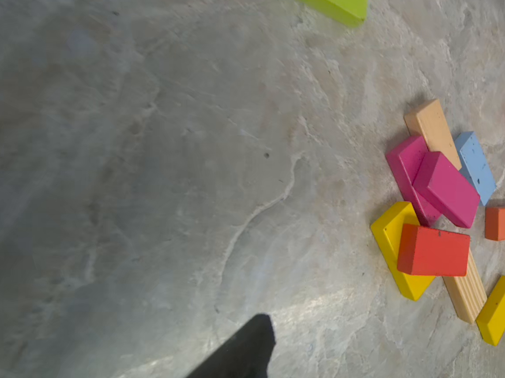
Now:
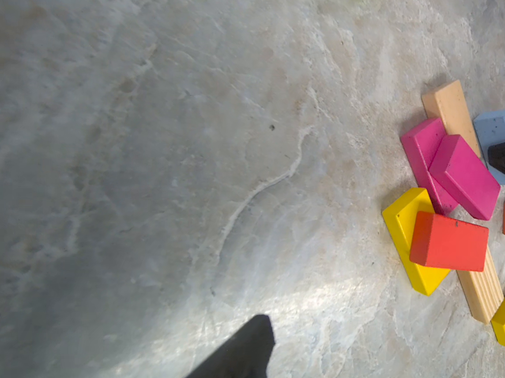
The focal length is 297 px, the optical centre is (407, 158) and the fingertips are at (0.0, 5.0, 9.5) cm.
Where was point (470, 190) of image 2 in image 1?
[451, 201]
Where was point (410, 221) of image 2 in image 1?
[396, 233]
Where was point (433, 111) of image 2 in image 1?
[415, 129]
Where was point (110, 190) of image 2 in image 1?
[122, 223]
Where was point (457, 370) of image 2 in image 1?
[445, 368]
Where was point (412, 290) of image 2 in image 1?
[400, 296]
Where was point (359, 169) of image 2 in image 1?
[348, 188]
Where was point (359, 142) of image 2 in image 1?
[347, 163]
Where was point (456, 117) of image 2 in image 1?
[437, 134]
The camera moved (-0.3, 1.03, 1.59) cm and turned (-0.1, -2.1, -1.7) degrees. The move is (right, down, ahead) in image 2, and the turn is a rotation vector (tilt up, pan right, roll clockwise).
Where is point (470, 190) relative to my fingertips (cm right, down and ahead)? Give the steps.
Same point in image 1: (451, 201)
Lens distortion: small
Corrected for the turn = (451, 201) rotated by (0.1, 2.1, 1.7) degrees = (461, 202)
Parallax in y = 202 − 190 = 12 px
Pixels from centre = 202 − 158 = 44 px
Depth = (focal length × move down − pixels from centre × move ahead) / parallax = (297 × 1.03 − 44 × 1.59) / 12 = (305.91 − 69.96) / 12 = 235.95 / 12 = 19.7 cm
Right of the camera = (x − centre x) × depth / focal length = (470 − 407) × 19.7 / 297 = 4.2 cm
Down from the camera = (y − centre y) × depth / focal length = (190 − 158) × 19.7 / 297 = 2.1 cm
Offset = (right, down, depth) − fingertips = (4.2, 2.1, 19.7) − (0.0, 5.0, 9.5) = (4.2, -2.9, 10.2) cm
Between the fingers? no
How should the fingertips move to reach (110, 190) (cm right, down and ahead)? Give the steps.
Same point in image 1: (122, 223)
Lens distortion: small
Corrected for the turn = (122, 223) rotated by (0.1, 2.1, 1.7) degrees = (141, 212)
Parallax in x = 141 − 110 = 31 px
Pixels from centre = 141 − 407 = -266 px
Depth = (focal length × move right − pixels from centre × move ahead) / parallax = (297 × (-0.3) − (-266) × 1.59) / 31 = (-89.1 − (-422.94)) / 31 = 333.84 / 31 = 10.8 cm
Right of the camera = (x − centre x) × depth / focal length = (110 − 407) × 10.8 / 297 = -10.8 cm
Down from the camera = (y − centre y) × depth / focal length = (190 − 158) × 10.8 / 297 = 1.2 cm
Offset = (right, down, depth) − fingertips = (-10.8, 1.2, 10.8) − (0.0, 5.0, 9.5) = (-10.8, -3.8, 1.3) cm
Between the fingers? no
